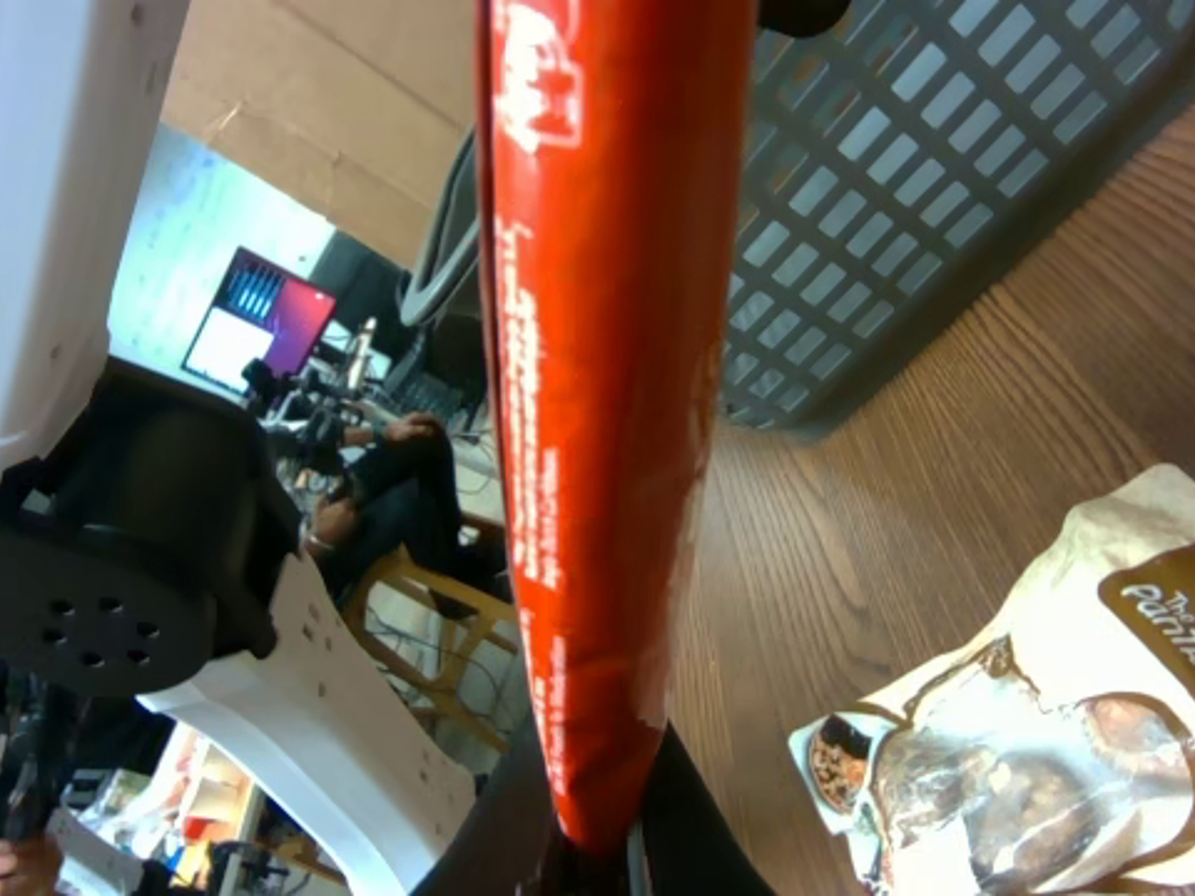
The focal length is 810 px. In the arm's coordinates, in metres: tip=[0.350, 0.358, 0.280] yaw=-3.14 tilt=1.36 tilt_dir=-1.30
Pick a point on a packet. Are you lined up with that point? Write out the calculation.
Packet: at (1153, 742)
Spot straight below the gripper: below the picture
Error right in the picture ≈ -0.018 m
Error up in the picture ≈ 0.087 m
Picture right, in the arm's axes = (cos(yaw), sin(yaw)) = (cos(-3.14), sin(-3.14)) = (-1.000, -0.002)
Picture up, in the arm's axes = (-sin(yaw), cos(yaw)) = (0.002, -1.000)
Move = error right × picture right + error up × picture up = -0.018 × (-1.000, -0.002) + 0.087 × (0.002, -1.000) = (0.018, -0.087) m
New position = tip + move = (0.350, 0.358) + (0.018, -0.087) = (0.368, 0.271) m
Distance to move = √(0.018² + (-0.087)²) = 0.089 m
Lined up (within 0.02 m)? 0.089 ≥ 0.02, so no
